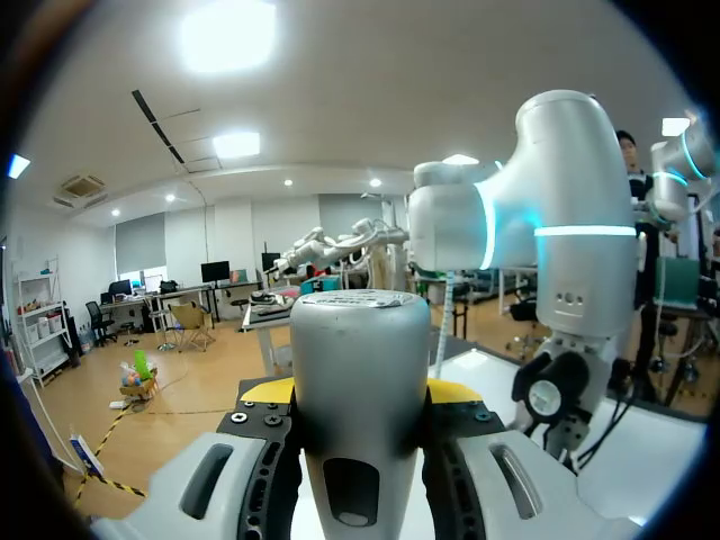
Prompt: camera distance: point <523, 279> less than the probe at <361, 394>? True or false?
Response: false

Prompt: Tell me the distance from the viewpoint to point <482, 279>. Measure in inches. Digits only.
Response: 170.7

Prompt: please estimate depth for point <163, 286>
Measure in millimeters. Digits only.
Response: 3469

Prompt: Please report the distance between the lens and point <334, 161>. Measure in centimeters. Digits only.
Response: 355.1

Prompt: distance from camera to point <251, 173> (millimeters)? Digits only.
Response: 3234

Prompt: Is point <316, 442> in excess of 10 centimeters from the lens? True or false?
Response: false

